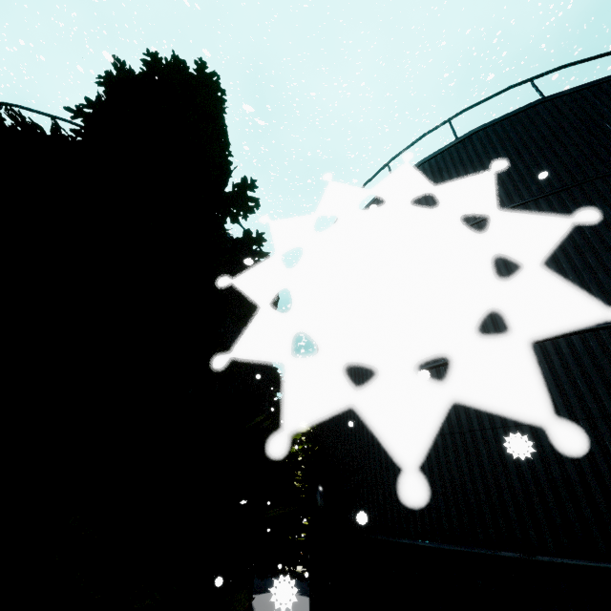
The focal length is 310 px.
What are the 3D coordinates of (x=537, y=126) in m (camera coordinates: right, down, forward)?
(5.62, -4.35, 7.42)

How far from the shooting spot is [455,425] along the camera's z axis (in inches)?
226

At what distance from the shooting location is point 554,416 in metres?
4.80

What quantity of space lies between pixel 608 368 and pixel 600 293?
1312 millimetres

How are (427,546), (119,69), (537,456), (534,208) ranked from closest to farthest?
1. (537,456)
2. (427,546)
3. (119,69)
4. (534,208)

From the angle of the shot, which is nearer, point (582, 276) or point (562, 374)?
point (562, 374)

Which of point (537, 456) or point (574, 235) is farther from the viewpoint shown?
point (574, 235)

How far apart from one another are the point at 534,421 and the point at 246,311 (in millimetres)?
4917

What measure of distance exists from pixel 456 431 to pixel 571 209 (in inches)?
194

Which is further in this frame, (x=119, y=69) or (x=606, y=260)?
(x=119, y=69)

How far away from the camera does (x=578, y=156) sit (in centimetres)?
653

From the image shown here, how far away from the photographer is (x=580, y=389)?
15.6 feet

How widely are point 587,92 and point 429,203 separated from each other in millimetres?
4248

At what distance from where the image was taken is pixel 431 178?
28.4 ft

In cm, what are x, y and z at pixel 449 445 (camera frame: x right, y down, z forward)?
(268, 261, 569)

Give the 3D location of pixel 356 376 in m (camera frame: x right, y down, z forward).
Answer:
(1.42, 1.97, 8.47)

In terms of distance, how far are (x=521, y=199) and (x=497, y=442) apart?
16.9 feet

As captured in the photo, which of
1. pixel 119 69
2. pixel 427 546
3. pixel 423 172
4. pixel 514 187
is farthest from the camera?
pixel 423 172

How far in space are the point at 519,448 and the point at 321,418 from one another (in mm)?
9121

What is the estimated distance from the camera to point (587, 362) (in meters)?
4.83

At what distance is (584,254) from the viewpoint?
5570 millimetres

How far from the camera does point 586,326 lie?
16.5 ft

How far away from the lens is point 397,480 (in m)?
6.30
